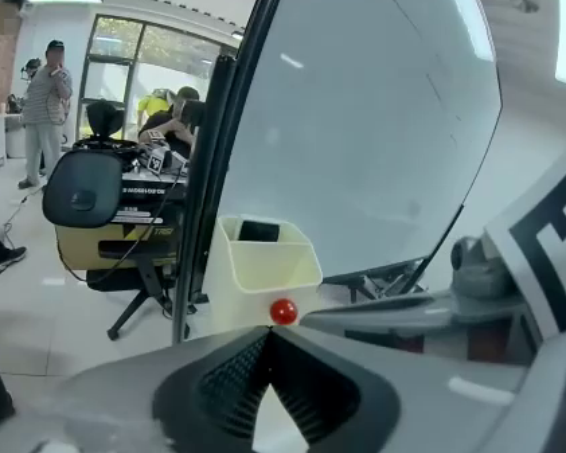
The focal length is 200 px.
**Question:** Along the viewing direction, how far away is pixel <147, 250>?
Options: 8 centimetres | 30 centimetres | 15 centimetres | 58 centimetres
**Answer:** 58 centimetres

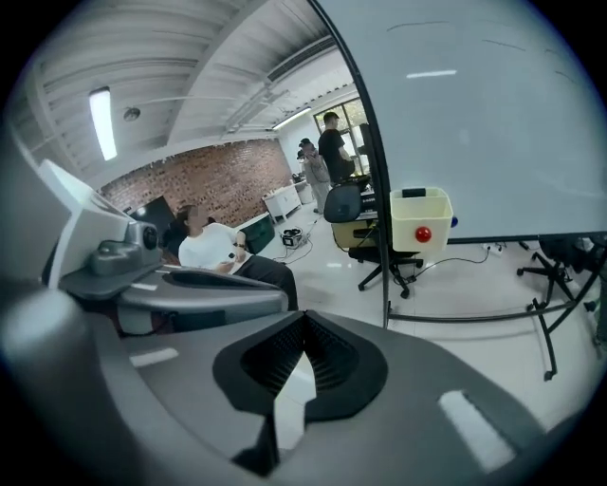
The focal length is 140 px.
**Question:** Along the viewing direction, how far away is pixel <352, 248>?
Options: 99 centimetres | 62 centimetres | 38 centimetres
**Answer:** 99 centimetres

